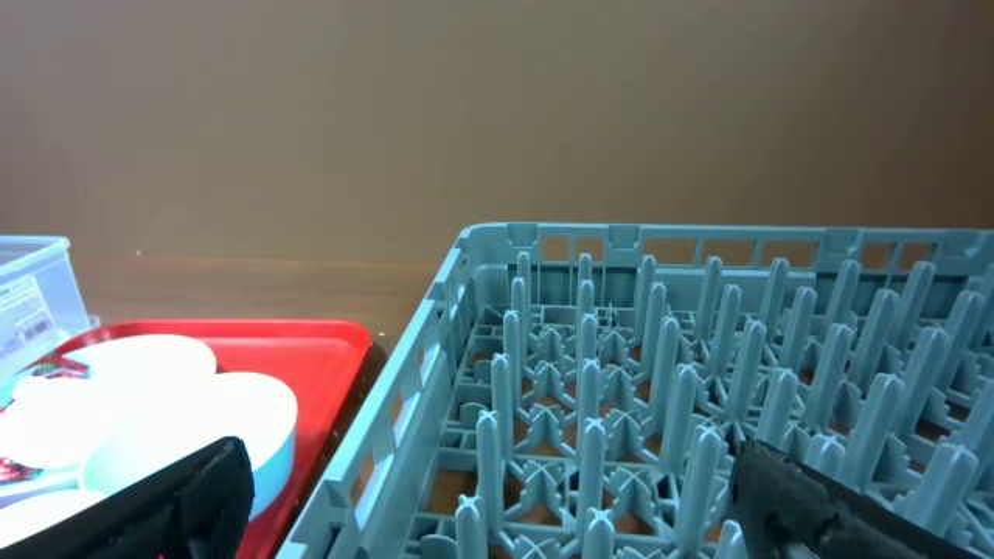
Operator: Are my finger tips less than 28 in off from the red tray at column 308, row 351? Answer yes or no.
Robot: yes
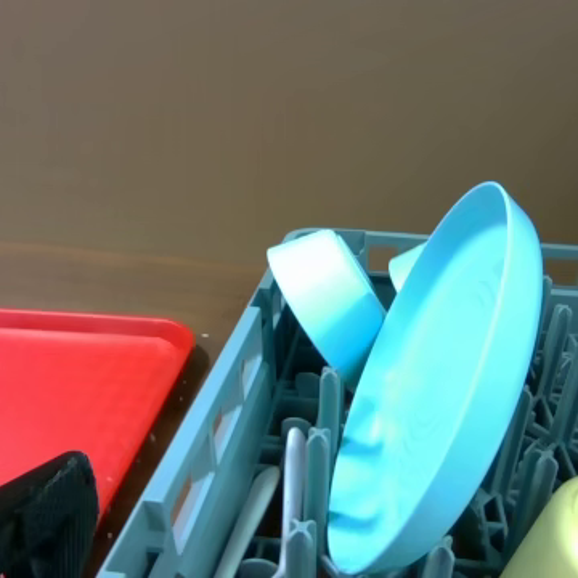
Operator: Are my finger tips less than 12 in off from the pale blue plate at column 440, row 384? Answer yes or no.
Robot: yes
